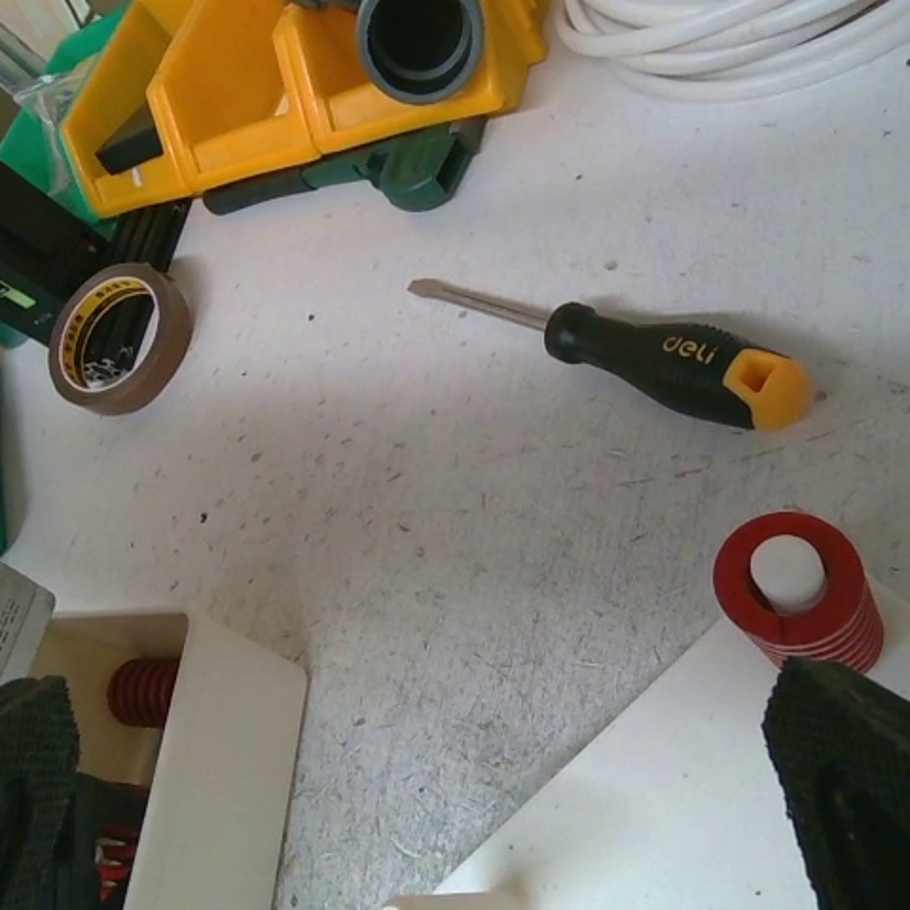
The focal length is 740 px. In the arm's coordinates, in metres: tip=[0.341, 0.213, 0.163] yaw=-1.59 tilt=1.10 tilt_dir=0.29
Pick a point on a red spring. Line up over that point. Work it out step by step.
Red spring: pixel (143, 683)
Spot straight below the gripper: (695, 811)
Offset right in the picture ≈ -0.210 m
Offset up in the picture ≈ 0.056 m
Picture right, in the arm's axes = (cos(yaw), sin(yaw)) = (cos(-1.59), sin(-1.59)) = (-0.019, -1.000)
Picture up, in the arm's axes = (-sin(yaw), cos(yaw)) = (1.000, -0.019)
Move = offset right × picture right + offset up × picture up = -0.210 × (-0.019, -1.000) + 0.056 × (1.000, -0.019) = (0.060, 0.209) m
Target = tip + move = (0.341, 0.213) + (0.060, 0.209) = (0.401, 0.422) m
Distance to move = √(0.060² + 0.209²) = 0.217 m
Lined up already (within 0.02 m)? 0.217 ≥ 0.02, so no
